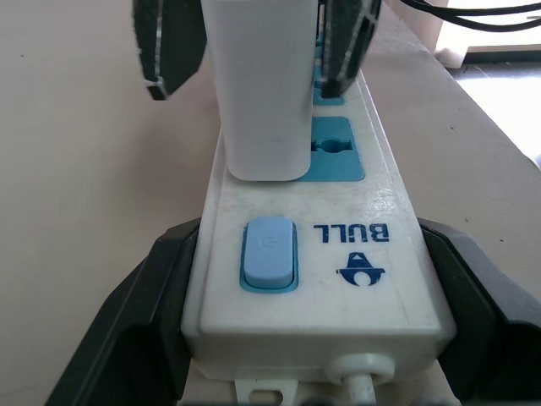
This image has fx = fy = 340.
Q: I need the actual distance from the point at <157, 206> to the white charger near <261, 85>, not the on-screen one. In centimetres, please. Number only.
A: 7.4
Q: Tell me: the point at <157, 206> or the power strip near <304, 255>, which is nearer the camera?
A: power strip near <304, 255>
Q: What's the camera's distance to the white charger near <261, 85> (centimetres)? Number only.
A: 7.5
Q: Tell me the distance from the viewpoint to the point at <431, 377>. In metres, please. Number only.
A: 0.084
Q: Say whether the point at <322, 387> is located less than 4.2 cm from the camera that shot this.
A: no
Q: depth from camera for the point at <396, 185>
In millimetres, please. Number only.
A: 94
